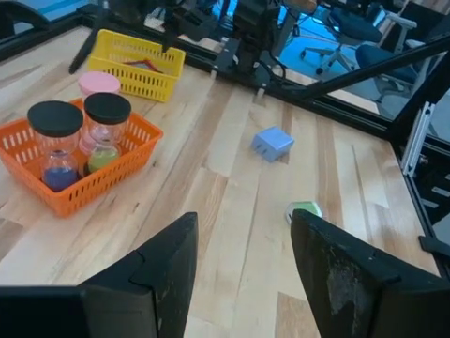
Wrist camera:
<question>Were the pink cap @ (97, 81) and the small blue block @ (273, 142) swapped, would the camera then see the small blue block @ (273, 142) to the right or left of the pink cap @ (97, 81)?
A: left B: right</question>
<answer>A</answer>
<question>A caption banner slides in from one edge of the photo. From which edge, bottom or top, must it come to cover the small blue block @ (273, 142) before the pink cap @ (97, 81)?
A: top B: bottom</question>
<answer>B</answer>
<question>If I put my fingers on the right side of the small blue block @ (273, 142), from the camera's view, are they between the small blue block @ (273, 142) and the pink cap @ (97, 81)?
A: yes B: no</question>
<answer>B</answer>
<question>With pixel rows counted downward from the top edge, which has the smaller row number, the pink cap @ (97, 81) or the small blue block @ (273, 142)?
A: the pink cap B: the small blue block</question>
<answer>A</answer>
